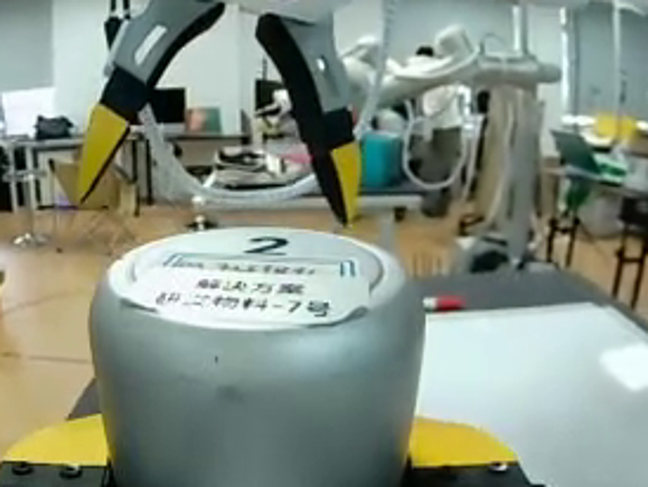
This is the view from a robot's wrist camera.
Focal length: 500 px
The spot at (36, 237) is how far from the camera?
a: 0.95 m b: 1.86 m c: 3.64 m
c: 3.64 m
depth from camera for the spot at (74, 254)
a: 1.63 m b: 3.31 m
b: 3.31 m
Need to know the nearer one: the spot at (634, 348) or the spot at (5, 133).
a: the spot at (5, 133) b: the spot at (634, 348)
b: the spot at (634, 348)
